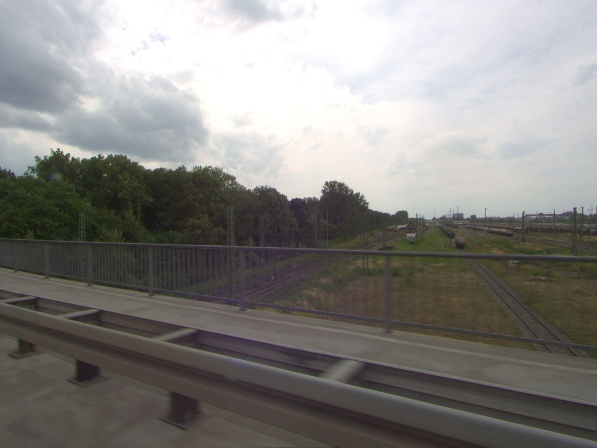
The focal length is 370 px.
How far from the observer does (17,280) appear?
912cm

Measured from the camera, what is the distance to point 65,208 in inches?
2309

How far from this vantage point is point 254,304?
43444 mm

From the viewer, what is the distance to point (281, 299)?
4316 centimetres

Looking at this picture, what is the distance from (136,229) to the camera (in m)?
62.5

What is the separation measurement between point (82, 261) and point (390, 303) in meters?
40.0

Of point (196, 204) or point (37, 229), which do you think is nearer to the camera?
point (37, 229)

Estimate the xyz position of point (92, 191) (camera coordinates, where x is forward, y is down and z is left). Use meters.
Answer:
(70.83, -6.14, 40.70)

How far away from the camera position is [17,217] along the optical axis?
153 feet

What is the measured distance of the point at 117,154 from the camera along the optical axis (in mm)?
74733

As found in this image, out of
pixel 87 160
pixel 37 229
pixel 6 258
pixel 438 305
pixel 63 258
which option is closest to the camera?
pixel 63 258

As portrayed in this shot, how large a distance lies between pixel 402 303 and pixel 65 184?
54.4 m

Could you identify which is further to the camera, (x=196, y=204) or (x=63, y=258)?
(x=196, y=204)

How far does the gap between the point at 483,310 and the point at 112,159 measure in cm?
7036

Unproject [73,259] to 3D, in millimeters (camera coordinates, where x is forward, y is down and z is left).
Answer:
(8752, 837, 5532)

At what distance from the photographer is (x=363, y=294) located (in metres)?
50.1

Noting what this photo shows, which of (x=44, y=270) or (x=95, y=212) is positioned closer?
(x=44, y=270)

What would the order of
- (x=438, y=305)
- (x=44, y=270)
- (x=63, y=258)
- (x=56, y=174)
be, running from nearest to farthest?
(x=63, y=258) → (x=44, y=270) → (x=438, y=305) → (x=56, y=174)

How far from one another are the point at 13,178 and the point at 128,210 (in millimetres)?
20115

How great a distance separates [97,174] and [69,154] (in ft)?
30.1

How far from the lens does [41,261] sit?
9866 mm

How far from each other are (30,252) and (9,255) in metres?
1.84

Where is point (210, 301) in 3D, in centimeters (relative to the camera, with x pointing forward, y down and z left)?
(4656, 966, 1134)
